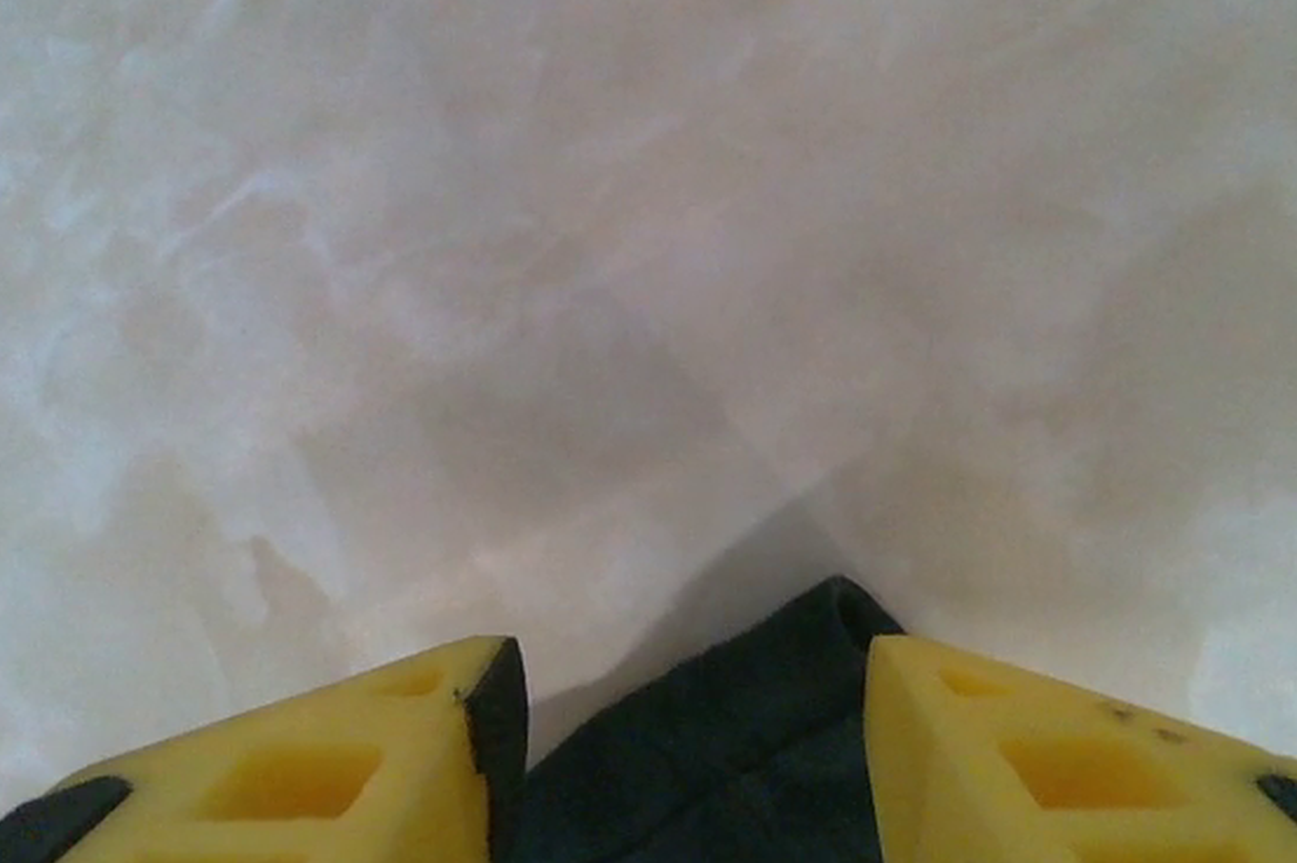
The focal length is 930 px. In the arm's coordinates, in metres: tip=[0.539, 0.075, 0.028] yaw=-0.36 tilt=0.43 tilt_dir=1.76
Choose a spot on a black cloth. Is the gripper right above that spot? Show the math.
Black cloth: pixel (721, 775)
Going straight down, the gripper lands at: (717, 634)
Error right in the image ≈ 0.000 m
Error up in the image ≈ -0.015 m
Image right, in the arm's axes = (cos(yaw), sin(yaw)) = (cos(-0.36), sin(-0.36)) = (0.936, -0.352)
Image up, in the arm's axes = (-sin(yaw), cos(yaw)) = (0.352, 0.936)
Move = error right × image right + error up × image up = 0.000 × (0.936, -0.352) + (-0.015) × (0.352, 0.936) = (-0.005, -0.014) m
Goal = tip + move = (0.539, 0.075) + (-0.005, -0.014) = (0.534, 0.061) m
Distance to move = √((-0.005)² + (-0.014)²) = 0.015 m
Lined up (within 0.02 m)? 0.015 < 0.02, so yes
